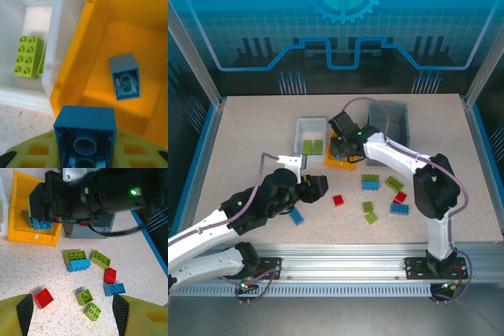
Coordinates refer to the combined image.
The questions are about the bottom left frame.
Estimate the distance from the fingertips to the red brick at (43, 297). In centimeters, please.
Approx. 22.0 cm.
